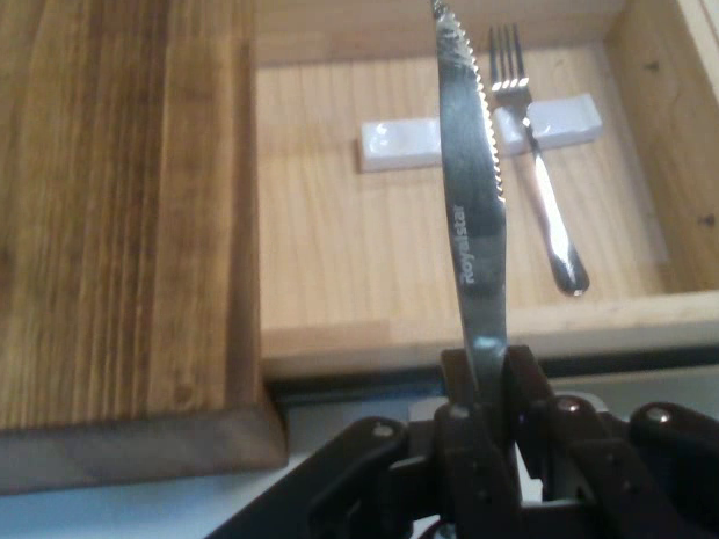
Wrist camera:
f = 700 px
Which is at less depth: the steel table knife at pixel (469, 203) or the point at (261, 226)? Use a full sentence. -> Of the steel table knife at pixel (469, 203) and the point at (261, 226), the shallower in depth is the steel table knife at pixel (469, 203).
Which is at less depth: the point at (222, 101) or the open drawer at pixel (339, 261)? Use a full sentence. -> Of the point at (222, 101) and the open drawer at pixel (339, 261), the shallower in depth is the point at (222, 101).
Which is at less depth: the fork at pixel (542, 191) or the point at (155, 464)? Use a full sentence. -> Of the fork at pixel (542, 191) and the point at (155, 464), the shallower in depth is the point at (155, 464).
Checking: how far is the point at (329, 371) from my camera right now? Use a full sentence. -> The point at (329, 371) is at a depth of 14.8 inches.
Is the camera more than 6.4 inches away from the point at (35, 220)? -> yes
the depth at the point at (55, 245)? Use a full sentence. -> The image puts the point at (55, 245) at a depth of 13.9 inches.
